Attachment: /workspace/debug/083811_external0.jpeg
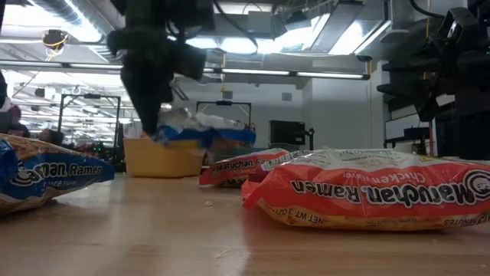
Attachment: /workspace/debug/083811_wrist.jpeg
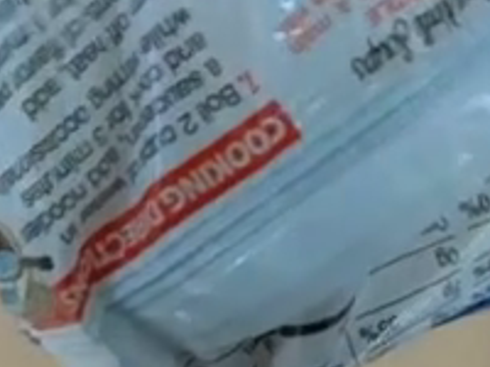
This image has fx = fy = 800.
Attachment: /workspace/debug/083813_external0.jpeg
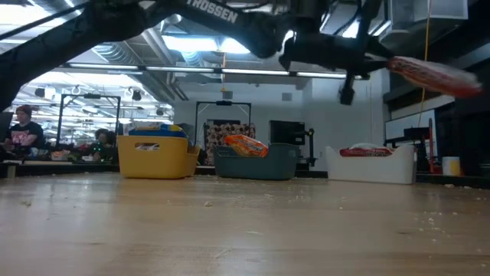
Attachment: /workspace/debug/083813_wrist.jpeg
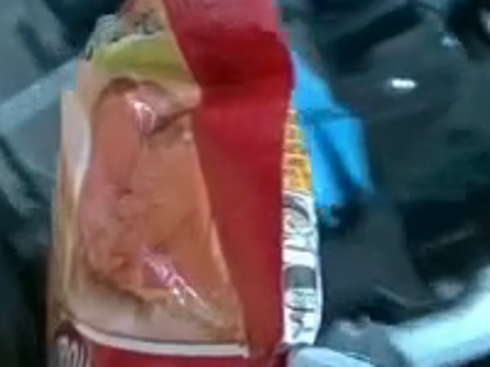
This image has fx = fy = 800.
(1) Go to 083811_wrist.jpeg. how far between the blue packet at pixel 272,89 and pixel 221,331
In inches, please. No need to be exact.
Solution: 1 in.
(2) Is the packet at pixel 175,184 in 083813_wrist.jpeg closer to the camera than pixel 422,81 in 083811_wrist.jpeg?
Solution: No.
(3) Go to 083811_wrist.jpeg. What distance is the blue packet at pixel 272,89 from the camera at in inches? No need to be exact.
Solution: 3 in.
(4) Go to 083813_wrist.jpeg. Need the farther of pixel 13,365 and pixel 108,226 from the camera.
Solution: Pixel 13,365.
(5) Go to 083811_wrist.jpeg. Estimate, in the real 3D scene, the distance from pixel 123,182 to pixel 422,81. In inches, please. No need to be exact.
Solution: 1 in.
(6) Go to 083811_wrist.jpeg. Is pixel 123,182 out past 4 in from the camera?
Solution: No.
